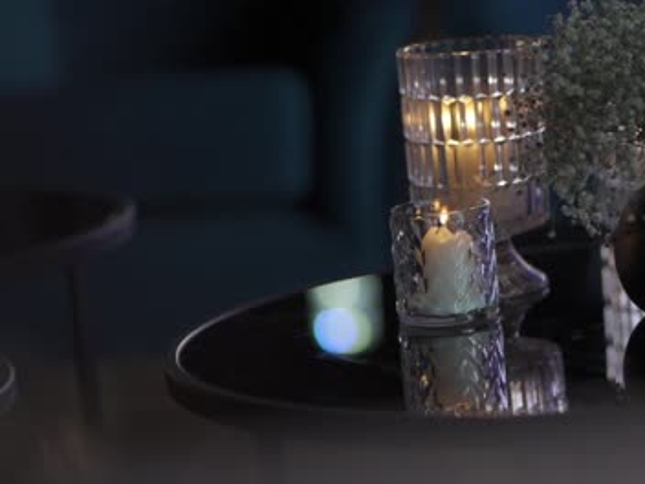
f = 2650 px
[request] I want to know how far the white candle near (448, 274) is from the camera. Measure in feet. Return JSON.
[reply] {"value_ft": 6.4}
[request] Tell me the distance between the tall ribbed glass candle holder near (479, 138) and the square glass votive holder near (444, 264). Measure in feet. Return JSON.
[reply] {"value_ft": 0.8}
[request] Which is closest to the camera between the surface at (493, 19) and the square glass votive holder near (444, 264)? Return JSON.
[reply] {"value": "square glass votive holder near (444, 264)"}
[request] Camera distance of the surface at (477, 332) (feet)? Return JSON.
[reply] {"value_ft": 6.4}
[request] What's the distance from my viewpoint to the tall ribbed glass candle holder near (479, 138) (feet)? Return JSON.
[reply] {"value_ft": 7.1}
